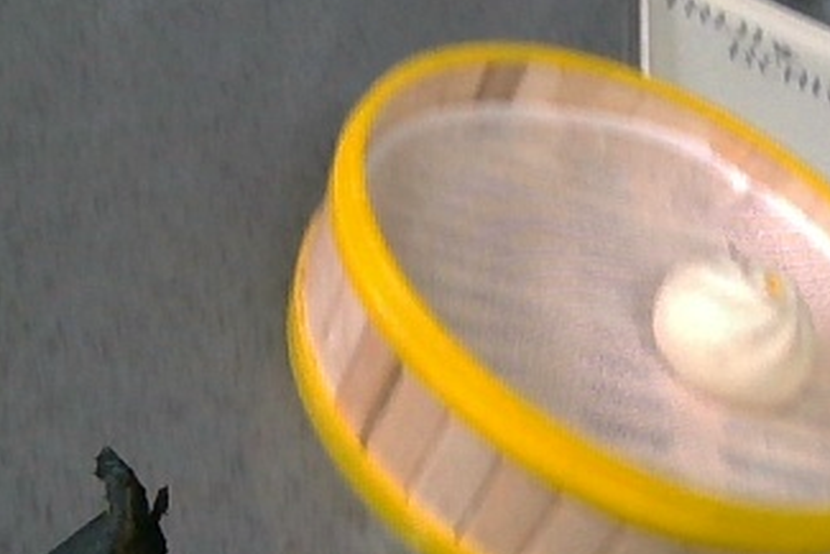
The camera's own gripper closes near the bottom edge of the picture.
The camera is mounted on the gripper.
Q: fingers to the yellow-rimmed wooden steamer basket at (522, 192) how far
Use a full sentence.
A: From the fingertips, the distance to the yellow-rimmed wooden steamer basket at (522, 192) comes to 28.3cm.
